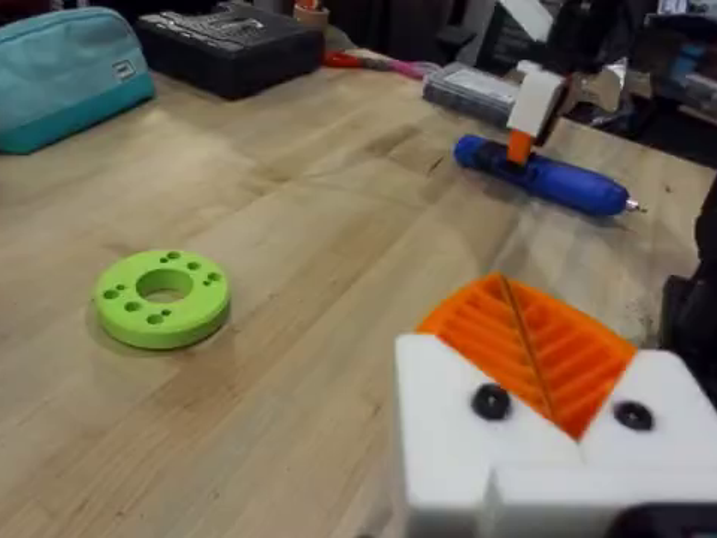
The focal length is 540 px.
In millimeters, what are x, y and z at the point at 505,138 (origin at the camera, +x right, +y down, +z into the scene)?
(210, -186, 773)

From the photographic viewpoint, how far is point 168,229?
46.8cm

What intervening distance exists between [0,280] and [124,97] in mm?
307

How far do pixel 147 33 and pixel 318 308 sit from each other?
49.7 centimetres

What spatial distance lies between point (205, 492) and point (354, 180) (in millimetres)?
381

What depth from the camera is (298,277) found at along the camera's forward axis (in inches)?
17.56

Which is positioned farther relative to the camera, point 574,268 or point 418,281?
point 574,268

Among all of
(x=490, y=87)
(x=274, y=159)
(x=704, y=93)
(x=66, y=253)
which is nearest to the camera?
(x=66, y=253)

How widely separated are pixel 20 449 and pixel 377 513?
19.4 cm

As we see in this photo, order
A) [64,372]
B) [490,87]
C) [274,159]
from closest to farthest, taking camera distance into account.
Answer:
[64,372], [274,159], [490,87]

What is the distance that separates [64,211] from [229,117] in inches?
10.24

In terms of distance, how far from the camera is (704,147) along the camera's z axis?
164.2 cm

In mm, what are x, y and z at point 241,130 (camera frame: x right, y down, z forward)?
(-137, -161, 641)

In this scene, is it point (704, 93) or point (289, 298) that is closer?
point (289, 298)

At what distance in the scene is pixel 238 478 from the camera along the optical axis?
299 millimetres

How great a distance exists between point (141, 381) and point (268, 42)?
0.53 m

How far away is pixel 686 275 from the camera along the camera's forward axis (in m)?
0.55

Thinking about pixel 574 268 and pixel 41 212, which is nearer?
pixel 41 212

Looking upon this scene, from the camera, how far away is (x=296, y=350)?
1.249ft

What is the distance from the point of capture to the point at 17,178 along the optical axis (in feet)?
1.60

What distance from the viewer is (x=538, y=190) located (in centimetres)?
62.9

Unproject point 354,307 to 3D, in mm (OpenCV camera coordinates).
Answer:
(-3, 30, 429)

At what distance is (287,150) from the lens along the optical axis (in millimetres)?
624
